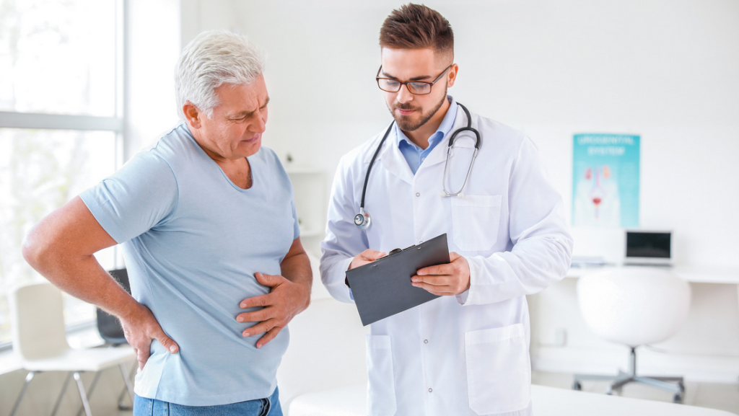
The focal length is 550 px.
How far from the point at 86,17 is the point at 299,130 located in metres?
1.68

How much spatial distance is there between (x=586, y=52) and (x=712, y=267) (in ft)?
5.68

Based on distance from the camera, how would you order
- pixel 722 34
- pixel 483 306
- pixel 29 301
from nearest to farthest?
pixel 483 306 < pixel 29 301 < pixel 722 34

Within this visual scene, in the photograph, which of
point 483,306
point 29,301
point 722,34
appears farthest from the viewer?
point 722,34

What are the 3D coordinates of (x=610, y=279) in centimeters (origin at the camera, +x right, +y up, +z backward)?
(142, -42, -324)

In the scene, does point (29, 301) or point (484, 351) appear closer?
point (484, 351)

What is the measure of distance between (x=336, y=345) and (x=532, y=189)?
1.42 meters

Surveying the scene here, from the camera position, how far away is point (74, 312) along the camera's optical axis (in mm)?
3346

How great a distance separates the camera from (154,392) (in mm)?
1143

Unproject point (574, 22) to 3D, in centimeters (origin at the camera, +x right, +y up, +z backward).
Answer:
(140, 127, -379)

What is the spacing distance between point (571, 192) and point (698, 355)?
1.42m

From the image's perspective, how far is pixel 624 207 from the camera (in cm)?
401

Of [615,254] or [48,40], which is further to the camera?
[615,254]

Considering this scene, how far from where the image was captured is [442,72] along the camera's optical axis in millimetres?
1430

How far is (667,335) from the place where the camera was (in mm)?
3250

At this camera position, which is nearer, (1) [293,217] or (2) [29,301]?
(1) [293,217]

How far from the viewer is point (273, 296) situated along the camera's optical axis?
1.28 metres

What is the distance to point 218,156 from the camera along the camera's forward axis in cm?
124

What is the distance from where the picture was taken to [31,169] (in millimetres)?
3035

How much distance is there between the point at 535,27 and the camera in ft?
12.5

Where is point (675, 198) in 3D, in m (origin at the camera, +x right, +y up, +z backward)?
(2.18, 0.07, -3.93)

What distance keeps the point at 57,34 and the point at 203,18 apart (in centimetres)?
89

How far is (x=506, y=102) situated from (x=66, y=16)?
2.92 meters
